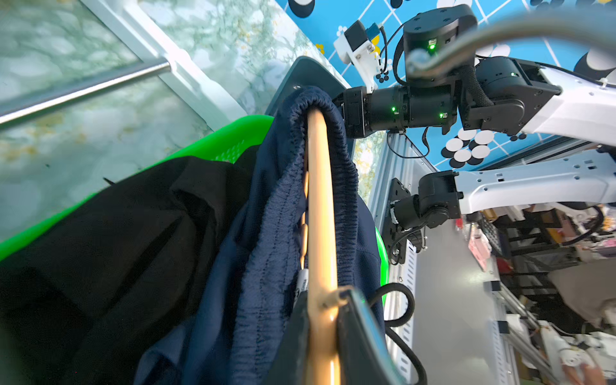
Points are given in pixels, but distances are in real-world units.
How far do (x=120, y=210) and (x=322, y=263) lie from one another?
0.12 metres

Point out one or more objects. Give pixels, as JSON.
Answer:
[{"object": "tan hanger", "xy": [318, 200]}]

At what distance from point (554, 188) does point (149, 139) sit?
568 mm

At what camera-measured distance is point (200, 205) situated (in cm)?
14.4

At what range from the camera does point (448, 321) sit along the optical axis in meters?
0.49

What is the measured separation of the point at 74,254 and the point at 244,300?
8.7 cm

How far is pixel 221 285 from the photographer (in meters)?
0.12

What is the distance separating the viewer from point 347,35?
290mm

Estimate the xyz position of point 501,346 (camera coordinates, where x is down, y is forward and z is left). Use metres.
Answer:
(0.428, 0.591, -0.501)

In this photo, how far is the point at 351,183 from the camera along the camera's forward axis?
14.1cm

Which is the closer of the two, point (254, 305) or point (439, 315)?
point (254, 305)

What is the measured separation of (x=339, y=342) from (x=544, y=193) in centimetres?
43.3

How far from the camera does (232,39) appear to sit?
40.5 centimetres

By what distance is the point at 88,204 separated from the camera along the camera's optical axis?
0.12 meters

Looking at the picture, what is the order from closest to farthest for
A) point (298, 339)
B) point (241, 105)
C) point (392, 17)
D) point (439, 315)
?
point (298, 339)
point (241, 105)
point (439, 315)
point (392, 17)

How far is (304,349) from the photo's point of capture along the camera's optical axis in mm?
66

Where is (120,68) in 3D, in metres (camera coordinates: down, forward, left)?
(-0.133, 0.272, 0.251)

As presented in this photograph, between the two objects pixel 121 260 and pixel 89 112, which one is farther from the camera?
pixel 89 112
